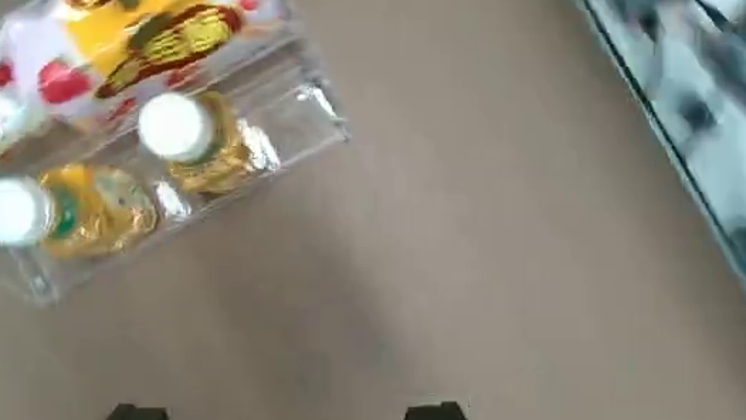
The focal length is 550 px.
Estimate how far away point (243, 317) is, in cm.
49.1
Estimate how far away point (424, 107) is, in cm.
47.5
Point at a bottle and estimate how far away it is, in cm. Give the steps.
Location: (82, 209)
Edges: (66, 166), (66, 256)
Apparent size = 256 − 166 = 90 px
Actual size ≈ 6.5 cm
Depth = focal length × actual size ÷ apparent size = 550 × 6.5 ÷ 90 = 39.7 cm
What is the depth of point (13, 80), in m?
0.32
